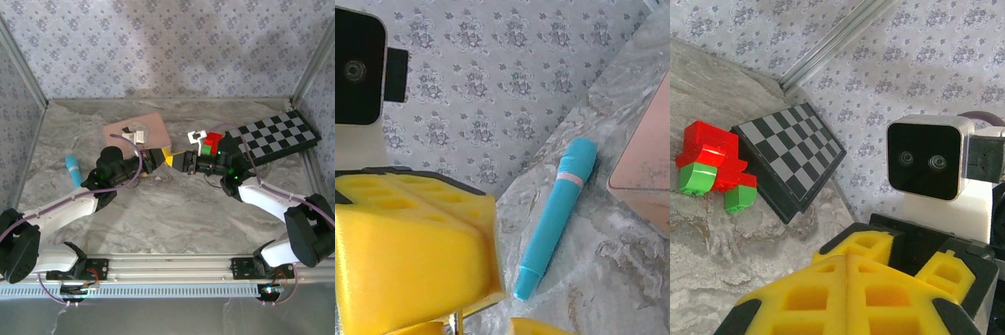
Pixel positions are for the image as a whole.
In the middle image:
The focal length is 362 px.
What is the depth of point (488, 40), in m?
0.651
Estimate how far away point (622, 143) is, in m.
0.490
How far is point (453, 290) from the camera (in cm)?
7.9
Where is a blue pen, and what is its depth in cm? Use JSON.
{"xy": [551, 219], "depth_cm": 47.1}
